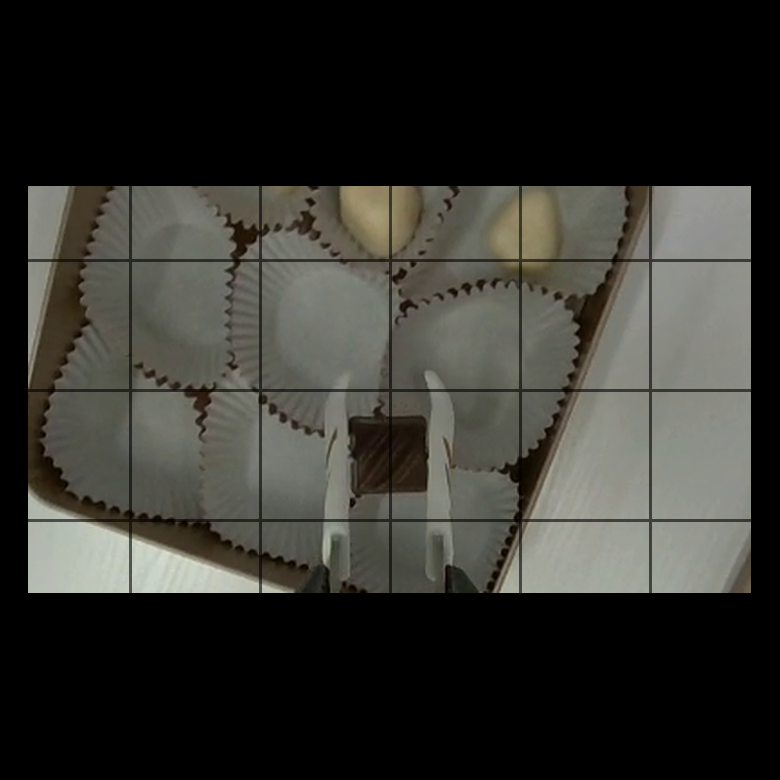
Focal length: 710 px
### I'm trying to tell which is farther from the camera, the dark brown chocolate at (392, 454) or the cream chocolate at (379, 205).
The cream chocolate

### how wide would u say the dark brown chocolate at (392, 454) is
0.7 inches

